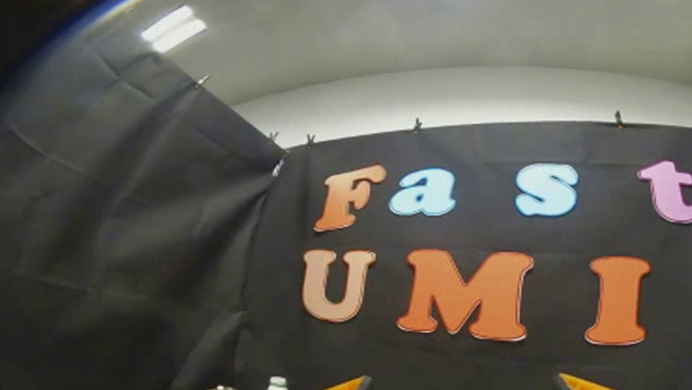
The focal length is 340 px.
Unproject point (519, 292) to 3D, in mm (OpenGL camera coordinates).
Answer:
(408, -265, -700)

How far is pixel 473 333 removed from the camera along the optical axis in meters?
0.71

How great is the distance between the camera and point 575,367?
21.11 inches

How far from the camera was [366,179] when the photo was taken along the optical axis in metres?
1.15

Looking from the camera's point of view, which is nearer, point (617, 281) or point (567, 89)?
point (617, 281)

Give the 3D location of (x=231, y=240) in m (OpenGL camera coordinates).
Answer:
(-0.460, -0.176, -1.264)

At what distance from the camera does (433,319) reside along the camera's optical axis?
781 mm

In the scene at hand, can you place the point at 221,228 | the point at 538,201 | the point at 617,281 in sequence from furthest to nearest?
the point at 221,228
the point at 538,201
the point at 617,281

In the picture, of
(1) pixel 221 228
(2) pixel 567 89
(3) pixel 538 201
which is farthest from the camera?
(2) pixel 567 89

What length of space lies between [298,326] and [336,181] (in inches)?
22.32

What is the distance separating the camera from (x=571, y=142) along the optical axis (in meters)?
0.85

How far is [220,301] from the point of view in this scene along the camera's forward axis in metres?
1.15

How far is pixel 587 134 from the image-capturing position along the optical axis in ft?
2.76

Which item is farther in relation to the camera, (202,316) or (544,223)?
(202,316)

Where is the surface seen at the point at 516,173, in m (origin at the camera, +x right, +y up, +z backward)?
(0.475, 0.083, -0.879)

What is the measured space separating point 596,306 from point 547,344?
16.3 cm

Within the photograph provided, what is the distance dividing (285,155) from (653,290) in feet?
4.68

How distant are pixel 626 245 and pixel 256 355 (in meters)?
1.22

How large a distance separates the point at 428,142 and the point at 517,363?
81.8 centimetres

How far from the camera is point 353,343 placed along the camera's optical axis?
86.6cm

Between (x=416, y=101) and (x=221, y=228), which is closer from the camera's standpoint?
(x=221, y=228)

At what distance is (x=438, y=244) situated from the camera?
2.898ft

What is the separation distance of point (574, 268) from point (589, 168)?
1.158ft
